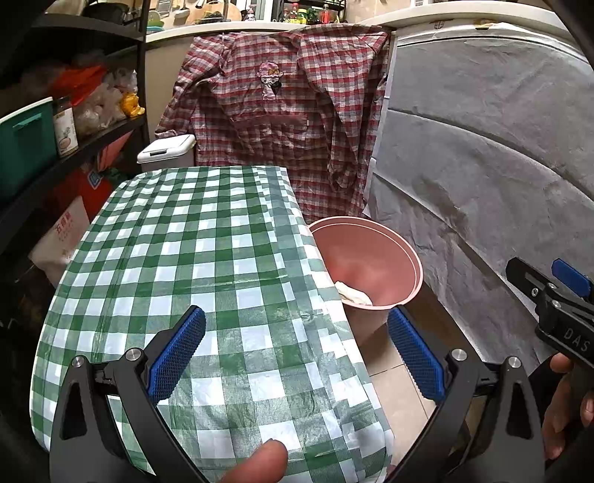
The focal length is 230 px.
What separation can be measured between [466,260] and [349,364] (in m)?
0.30

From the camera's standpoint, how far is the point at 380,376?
48.0 cm

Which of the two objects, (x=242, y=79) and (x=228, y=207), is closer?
(x=228, y=207)

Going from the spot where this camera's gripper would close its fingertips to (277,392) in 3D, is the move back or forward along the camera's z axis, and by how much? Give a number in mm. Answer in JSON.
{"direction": "forward", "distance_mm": 59}

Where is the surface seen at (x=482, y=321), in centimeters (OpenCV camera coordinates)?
(32.4, 14.0, 28.5)

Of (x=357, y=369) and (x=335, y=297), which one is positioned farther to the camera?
(x=335, y=297)

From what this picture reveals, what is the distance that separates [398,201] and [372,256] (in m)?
0.15

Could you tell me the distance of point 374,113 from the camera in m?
0.57

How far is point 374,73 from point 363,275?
59.1 centimetres

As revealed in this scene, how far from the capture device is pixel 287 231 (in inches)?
15.27

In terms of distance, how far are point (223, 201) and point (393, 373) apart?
58.9 cm

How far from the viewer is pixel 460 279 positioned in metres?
0.35

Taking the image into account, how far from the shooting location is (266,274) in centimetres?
31.4

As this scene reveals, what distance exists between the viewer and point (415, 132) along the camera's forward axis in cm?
43.2

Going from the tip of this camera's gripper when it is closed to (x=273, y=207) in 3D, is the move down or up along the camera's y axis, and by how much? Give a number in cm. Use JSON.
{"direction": "up", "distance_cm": 10.1}

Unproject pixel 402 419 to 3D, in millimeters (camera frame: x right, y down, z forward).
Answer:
(253, 428, 384)

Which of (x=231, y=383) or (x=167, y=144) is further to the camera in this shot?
(x=167, y=144)

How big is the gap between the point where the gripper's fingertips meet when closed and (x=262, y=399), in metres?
0.13

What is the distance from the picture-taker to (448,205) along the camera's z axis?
371 mm

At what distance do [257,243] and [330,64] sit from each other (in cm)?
59.1

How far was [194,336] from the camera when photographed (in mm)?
97

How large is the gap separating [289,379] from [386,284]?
14.64 inches

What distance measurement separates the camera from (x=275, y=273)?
1.039 feet

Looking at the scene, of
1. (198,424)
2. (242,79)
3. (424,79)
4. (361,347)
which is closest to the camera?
(198,424)

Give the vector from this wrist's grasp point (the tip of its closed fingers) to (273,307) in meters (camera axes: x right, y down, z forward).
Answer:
(-0.030, 0.046, 0.142)

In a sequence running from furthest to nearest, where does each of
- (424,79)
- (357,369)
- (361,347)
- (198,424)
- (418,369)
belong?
(361,347)
(424,79)
(357,369)
(198,424)
(418,369)

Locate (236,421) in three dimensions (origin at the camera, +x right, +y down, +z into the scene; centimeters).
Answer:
(-5.8, 17.0, 16.1)
